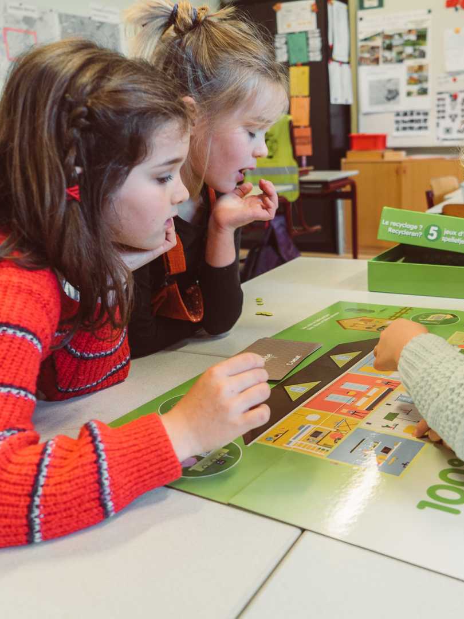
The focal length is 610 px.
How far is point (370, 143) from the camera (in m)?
4.457
